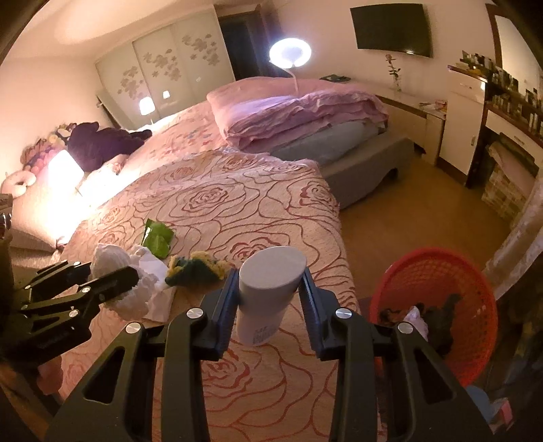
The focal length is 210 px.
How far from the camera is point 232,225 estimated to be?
0.924 feet

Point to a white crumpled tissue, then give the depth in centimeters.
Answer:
(153,269), 21.4 centimeters

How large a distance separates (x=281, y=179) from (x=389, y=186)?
3.539ft

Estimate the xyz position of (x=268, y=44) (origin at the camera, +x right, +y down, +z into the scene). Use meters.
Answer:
(-0.010, -3.144, 2.648)

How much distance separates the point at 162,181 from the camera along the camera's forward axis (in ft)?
1.560

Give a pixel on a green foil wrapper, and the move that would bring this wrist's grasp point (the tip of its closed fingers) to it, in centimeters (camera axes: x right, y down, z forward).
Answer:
[157, 238], offset (-15.9, -1.6, 13.5)

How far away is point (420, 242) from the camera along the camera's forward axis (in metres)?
0.828

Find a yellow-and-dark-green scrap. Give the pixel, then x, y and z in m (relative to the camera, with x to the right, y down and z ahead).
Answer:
[195,269], at (-0.075, 0.046, 0.201)

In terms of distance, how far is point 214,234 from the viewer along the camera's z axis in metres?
0.276

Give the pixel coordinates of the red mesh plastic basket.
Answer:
(475,326)

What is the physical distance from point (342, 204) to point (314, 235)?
86.8cm

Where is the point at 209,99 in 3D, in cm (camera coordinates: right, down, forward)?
(-59.0, -123.1, 174.7)

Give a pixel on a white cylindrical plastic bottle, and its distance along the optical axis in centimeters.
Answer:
[266, 292], 9.9 centimeters

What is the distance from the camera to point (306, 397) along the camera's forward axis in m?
0.125

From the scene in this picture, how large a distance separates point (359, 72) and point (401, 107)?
3.390 ft

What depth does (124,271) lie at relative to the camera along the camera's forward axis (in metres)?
0.130

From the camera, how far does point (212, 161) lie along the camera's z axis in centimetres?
47.6

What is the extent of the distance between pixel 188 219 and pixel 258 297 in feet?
0.803

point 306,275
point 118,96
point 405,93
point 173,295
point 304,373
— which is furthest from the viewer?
point 118,96

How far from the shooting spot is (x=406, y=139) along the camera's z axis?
937 mm

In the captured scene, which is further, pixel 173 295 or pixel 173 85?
pixel 173 85
